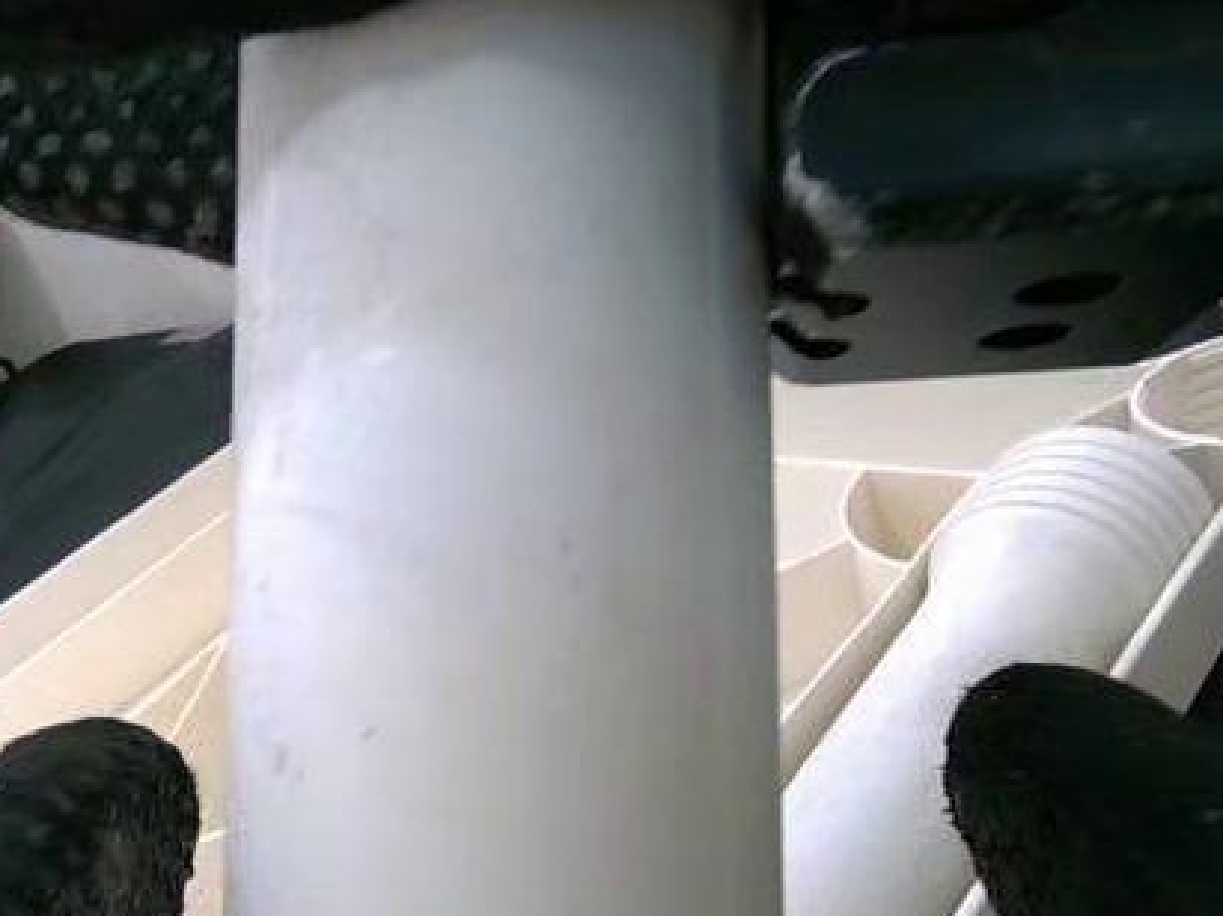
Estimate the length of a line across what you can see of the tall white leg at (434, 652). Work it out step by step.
Actual span: about 3.6 cm
Edges: (233, 652), (772, 652)
Span in the image = 772 - 233 = 539 px
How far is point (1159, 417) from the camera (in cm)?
27.9
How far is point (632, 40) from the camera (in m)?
0.069
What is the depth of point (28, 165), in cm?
9.7
